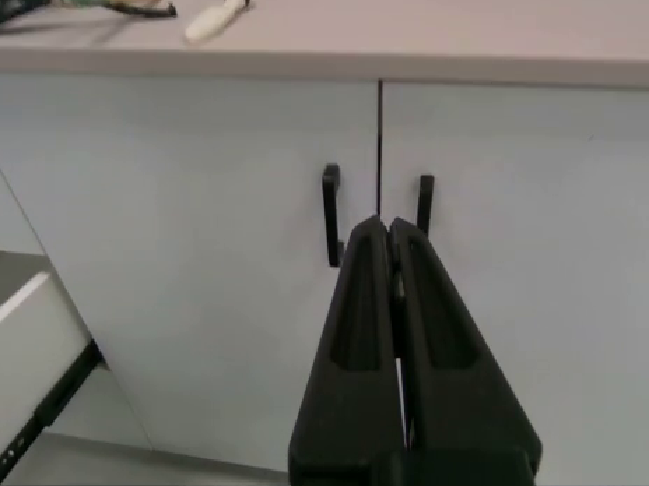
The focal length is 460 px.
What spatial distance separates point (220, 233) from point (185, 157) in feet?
0.29

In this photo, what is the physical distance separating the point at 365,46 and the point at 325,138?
82mm

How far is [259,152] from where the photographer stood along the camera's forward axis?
0.41 meters

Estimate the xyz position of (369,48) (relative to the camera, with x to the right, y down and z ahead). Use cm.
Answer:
(3.3, -14.4, 33.3)

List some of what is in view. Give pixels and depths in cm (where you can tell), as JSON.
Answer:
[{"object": "white knife", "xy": [214, 16], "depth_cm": 40.2}, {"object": "cabinet doors", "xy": [358, 161], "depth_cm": 39.3}, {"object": "chopsticks", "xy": [120, 4]}]

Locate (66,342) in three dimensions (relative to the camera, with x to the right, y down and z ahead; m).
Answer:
(-0.339, 0.132, 0.619)

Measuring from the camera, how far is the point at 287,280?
0.50 metres

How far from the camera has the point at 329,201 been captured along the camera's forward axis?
1.298 ft

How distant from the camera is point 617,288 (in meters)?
0.42

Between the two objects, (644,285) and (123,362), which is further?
(123,362)

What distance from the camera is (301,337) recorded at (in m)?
0.55

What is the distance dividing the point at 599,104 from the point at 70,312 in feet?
2.13

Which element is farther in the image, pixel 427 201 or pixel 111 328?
pixel 111 328

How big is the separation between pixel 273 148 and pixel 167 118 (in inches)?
3.77

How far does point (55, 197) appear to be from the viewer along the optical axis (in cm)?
49.5

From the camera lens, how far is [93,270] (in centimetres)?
55.3

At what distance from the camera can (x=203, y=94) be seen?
0.38m

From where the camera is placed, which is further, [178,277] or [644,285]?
[178,277]
